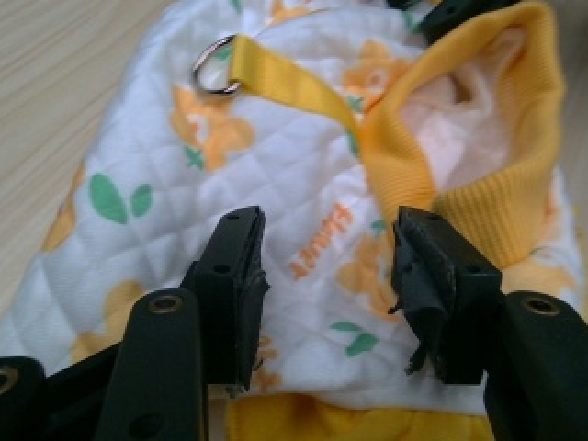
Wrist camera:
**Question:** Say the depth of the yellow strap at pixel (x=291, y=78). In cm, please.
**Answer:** Looks like 11.3 cm.

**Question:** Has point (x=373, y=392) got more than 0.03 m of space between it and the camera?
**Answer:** yes

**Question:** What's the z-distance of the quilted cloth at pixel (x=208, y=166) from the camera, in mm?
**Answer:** Close to 103 mm.

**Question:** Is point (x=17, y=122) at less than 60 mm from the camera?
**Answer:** no

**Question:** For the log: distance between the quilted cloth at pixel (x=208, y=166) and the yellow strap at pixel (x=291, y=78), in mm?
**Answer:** 36 mm or so.

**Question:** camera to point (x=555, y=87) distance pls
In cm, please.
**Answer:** Depth: 11.5 cm.

